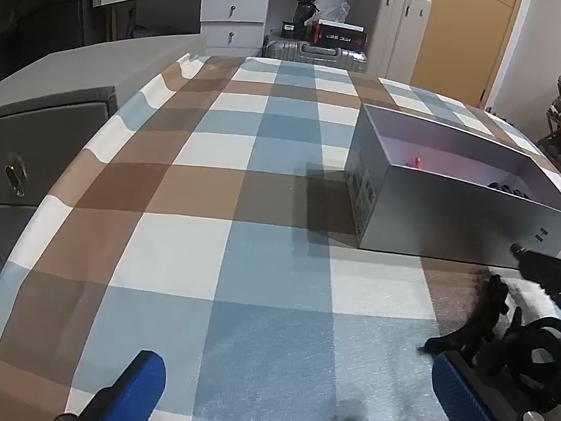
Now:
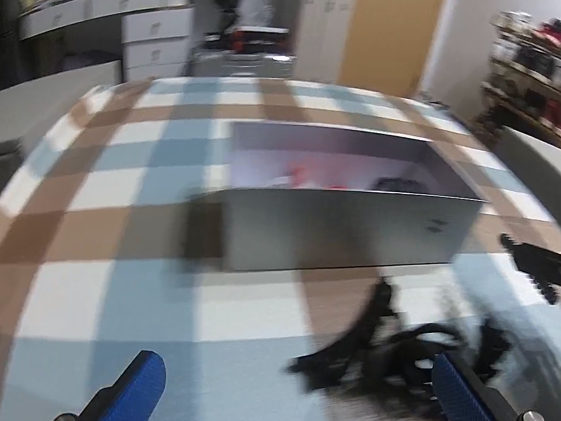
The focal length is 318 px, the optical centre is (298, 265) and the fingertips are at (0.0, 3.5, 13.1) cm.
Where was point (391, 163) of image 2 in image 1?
[494, 171]
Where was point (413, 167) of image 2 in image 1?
[513, 178]
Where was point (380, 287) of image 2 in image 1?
[494, 284]
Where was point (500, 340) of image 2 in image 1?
out of view
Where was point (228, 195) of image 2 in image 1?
[378, 170]
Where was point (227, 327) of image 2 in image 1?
[358, 302]
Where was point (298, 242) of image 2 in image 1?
[426, 229]
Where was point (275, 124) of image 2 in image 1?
[399, 114]
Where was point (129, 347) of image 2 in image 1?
[253, 311]
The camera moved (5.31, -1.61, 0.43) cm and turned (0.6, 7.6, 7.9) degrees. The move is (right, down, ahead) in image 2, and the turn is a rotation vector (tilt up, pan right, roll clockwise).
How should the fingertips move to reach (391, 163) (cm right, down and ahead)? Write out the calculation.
Match in image 1: (494, 171)
Lens distortion: too large to triangulate
Depth by eye ≈ 27.2 cm
Right of the camera ≈ 8.5 cm
Down from the camera ≈ -9.3 cm
From the fingertips = (right, down, depth) - fingertips = (8.5, -9.3, 27.2) - (0.0, 3.5, 13.1) = (8.5, -12.8, 14.1) cm
Between the fingers? no
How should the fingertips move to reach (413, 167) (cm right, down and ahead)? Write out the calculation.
Match in image 1: (513, 178)
Lens distortion: too large to triangulate
Depth by eye ≈ 27.8 cm
Right of the camera ≈ 10.9 cm
Down from the camera ≈ -9.3 cm
From the fingertips = (right, down, depth) - fingertips = (10.9, -9.3, 27.8) - (0.0, 3.5, 13.1) = (10.9, -12.8, 14.7) cm
Between the fingers? no
